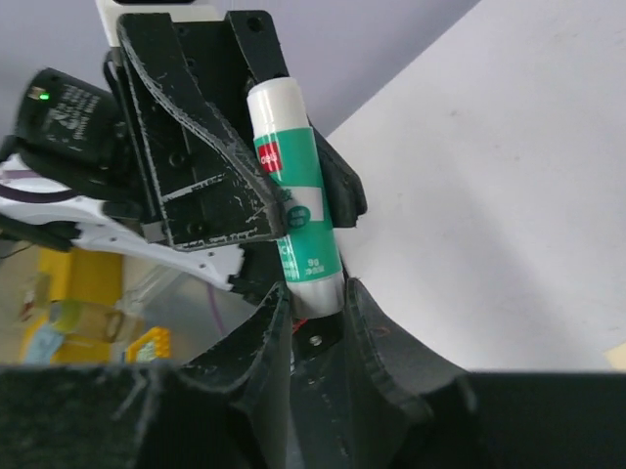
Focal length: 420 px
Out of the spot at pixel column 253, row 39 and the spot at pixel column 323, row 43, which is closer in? the spot at pixel column 253, row 39
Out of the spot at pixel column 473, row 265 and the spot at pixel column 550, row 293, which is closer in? the spot at pixel column 550, row 293
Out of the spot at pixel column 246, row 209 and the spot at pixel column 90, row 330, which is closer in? the spot at pixel column 246, row 209
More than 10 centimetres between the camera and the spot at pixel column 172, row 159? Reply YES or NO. YES
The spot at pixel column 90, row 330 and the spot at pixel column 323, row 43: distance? 72.8 centimetres
